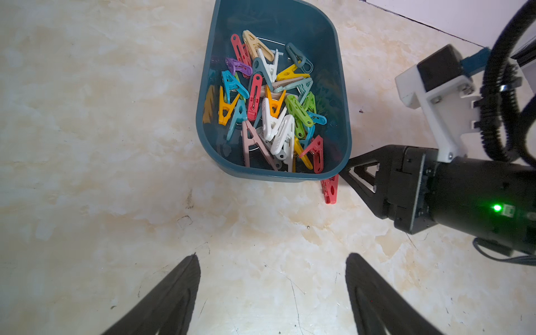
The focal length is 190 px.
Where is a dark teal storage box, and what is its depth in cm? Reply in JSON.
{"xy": [283, 21], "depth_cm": 28.4}
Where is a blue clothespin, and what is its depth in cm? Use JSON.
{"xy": [231, 84], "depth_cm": 23.6}
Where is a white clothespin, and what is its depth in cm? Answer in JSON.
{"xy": [270, 122], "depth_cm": 22.1}
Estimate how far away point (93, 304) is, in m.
0.162
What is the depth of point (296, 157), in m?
0.238
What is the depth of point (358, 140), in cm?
29.4
